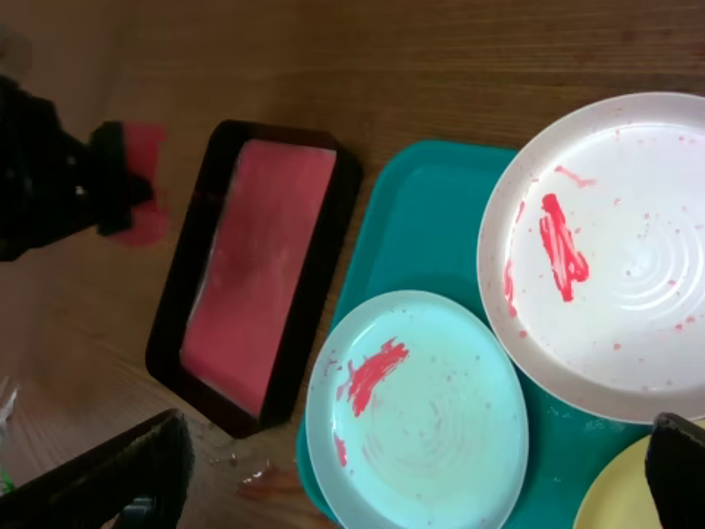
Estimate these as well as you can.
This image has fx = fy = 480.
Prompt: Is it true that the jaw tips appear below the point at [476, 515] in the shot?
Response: No.

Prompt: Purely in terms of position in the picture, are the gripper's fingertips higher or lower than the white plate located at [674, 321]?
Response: Lower.

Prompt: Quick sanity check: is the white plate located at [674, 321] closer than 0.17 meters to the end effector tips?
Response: No.

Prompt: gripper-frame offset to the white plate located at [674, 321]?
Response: 0.145 meters to the right / 0.071 meters down / 0.161 meters forward.

